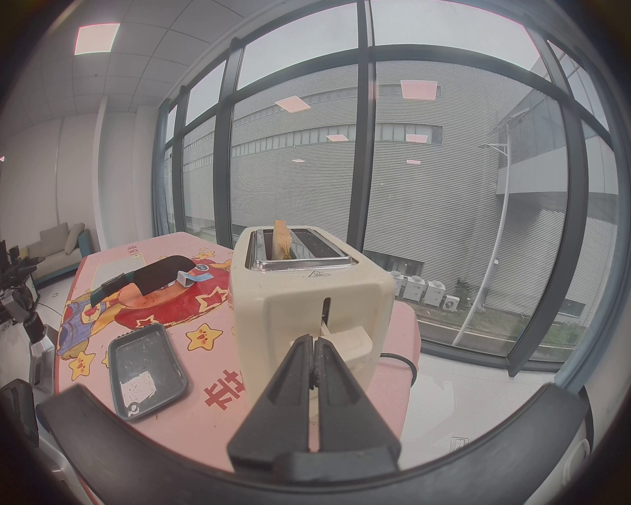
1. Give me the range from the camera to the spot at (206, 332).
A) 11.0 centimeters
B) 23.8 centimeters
B
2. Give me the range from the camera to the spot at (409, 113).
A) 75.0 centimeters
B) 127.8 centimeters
A
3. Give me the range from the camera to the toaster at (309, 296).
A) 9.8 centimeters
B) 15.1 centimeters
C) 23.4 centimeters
A
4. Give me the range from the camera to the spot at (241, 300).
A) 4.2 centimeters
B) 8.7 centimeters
B
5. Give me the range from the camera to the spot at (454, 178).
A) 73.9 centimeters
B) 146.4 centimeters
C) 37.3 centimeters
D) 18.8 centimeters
A
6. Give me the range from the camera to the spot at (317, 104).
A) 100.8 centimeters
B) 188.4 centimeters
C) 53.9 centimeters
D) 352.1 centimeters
A
